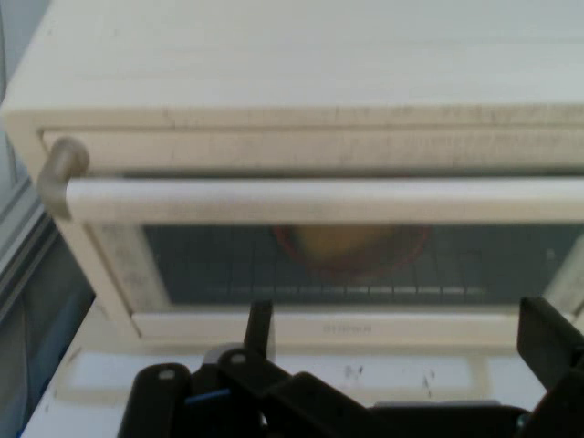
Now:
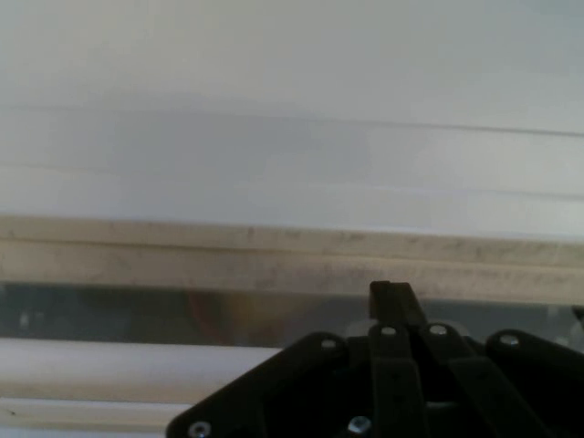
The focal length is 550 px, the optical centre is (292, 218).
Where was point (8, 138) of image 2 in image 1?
[177, 69]
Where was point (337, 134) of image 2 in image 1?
[389, 53]
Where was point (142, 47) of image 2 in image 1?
[251, 15]
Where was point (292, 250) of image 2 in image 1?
[365, 125]
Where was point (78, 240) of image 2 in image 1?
[226, 127]
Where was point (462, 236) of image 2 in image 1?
[479, 104]
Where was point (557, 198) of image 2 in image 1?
[545, 79]
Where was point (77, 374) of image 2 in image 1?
[238, 195]
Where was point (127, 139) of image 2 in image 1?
[250, 65]
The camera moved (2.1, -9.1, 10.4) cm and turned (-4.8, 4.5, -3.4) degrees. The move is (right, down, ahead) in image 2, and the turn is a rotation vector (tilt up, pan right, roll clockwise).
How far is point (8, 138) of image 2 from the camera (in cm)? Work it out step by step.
In image 1: (177, 69)
Lens distortion: small
Without the rotation = (177, 69) rotated by (4.8, -4.5, 3.4) degrees = (138, 7)
Parallax in y = 7 - 138 = -131 px
Pixels from centre = 7 - 218 = -211 px
Depth = (focal length * move down - pixels from centre * move ahead) / parallax = (550 * (-9.1) - (-211) * 10.4) / (-131) = (-5005 - (-2194.4)) / (-131) = -2810.6 / (-131) = 21.5 cm
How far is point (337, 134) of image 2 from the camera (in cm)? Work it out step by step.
In image 1: (389, 53)
Lens distortion: small
Without the rotation = (389, 53) rotated by (4.8, -4.5, 3.4) degrees = (358, 9)
Parallax in y = 9 - 134 = -125 px
Pixels from centre = 9 - 218 = -209 px
Depth = (focal length * move down - pixels from centre * move ahead) / parallax = (550 * (-9.1) - (-209) * 10.4) / (-125) = (-5005 - (-2173.6)) / (-125) = -2831.4 / (-125) = 22.7 cm
